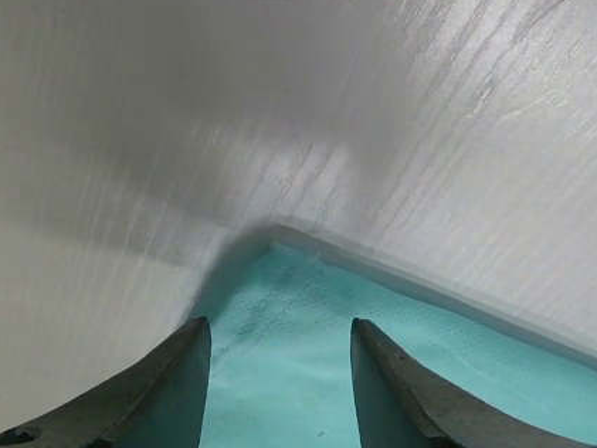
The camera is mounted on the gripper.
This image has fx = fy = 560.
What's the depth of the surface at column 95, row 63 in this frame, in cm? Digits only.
12.6
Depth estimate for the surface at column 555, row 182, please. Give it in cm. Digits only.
14.0
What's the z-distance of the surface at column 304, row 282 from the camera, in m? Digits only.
0.165
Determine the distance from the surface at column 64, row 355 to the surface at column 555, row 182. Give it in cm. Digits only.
16.6
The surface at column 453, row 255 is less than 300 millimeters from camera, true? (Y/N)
Y
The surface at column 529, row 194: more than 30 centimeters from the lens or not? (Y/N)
N
